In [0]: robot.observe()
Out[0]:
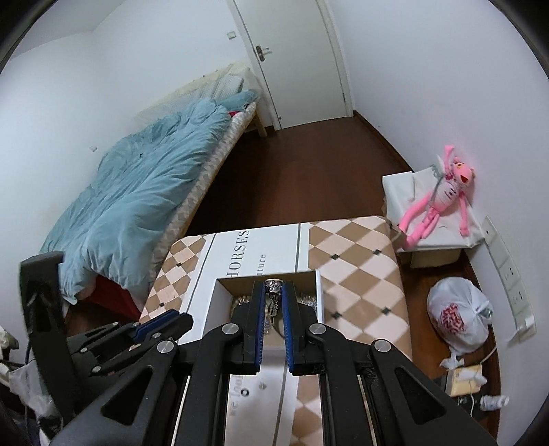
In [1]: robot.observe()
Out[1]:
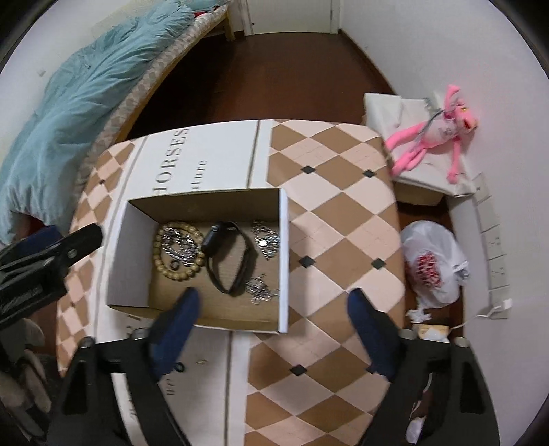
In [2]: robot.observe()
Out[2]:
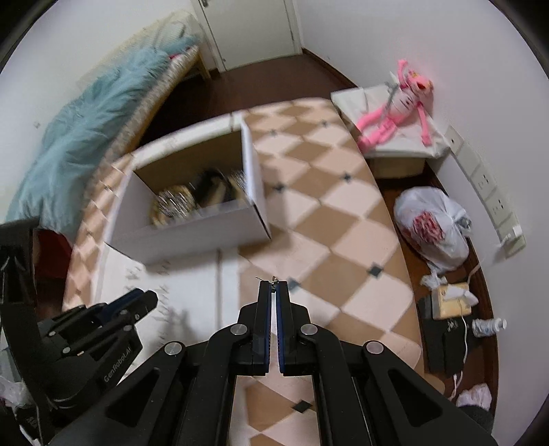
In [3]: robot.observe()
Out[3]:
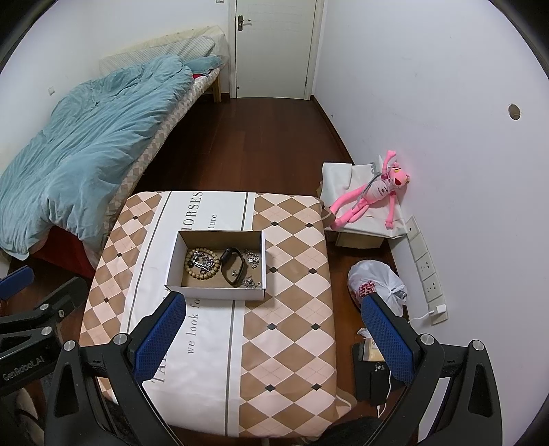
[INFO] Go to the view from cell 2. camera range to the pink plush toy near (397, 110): 56.1 centimetres.
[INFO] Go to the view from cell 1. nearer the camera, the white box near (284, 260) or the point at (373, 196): The white box near (284, 260).
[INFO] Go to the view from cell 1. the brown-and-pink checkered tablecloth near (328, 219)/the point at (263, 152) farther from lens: The point at (263, 152).
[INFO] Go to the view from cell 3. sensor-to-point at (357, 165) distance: 101.1 centimetres.
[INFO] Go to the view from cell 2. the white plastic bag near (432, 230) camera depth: 44.3 centimetres.
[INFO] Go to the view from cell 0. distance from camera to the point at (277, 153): 180.7 centimetres.
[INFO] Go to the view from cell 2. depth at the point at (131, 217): 23.4 centimetres.
